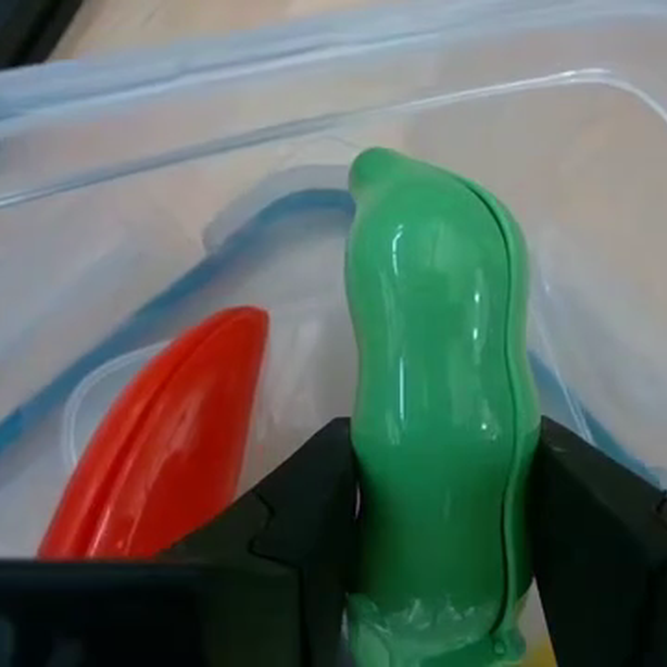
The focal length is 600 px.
Query: If each object's y is its pixel distance from the top edge of the image, which is nearer zero, the green cucumber or the red pepper at pixel 156,454?
(A) the red pepper
(B) the green cucumber
Result: (B)
Query: Cropping away the lower part of the picture bit by bit, which of the green cucumber or the red pepper at pixel 156,454 is the last to remain?
(A) the red pepper
(B) the green cucumber
Result: (B)
Query: If you faced the camera, which of your ears, left or right, would be nearer to the green cucumber?
(A) left
(B) right
Result: (A)
